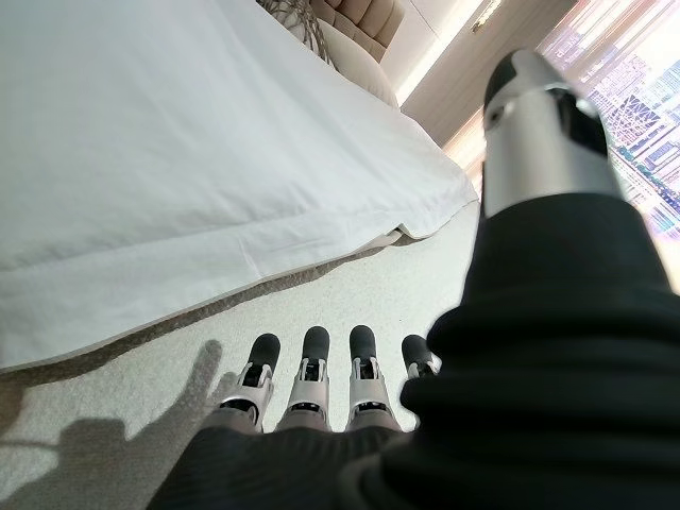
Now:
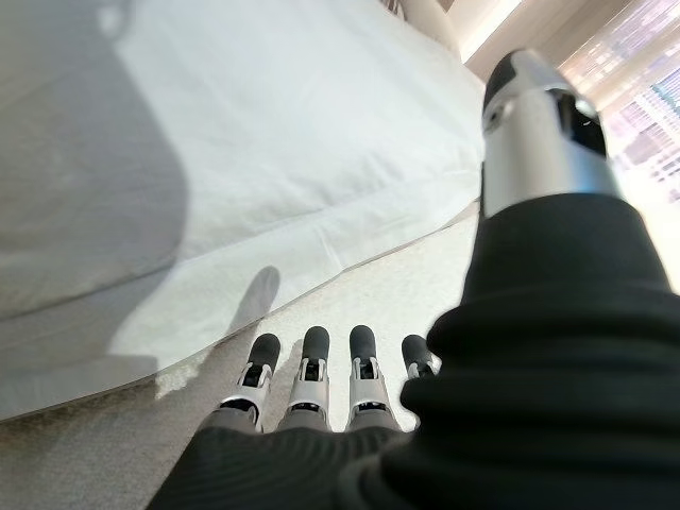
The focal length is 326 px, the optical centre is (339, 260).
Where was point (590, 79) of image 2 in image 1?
hidden
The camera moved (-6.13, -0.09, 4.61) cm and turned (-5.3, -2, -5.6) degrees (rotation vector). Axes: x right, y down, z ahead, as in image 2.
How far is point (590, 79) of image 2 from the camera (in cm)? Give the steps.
In image 1: hidden, so can't triangulate
Depth: about 98.0 cm
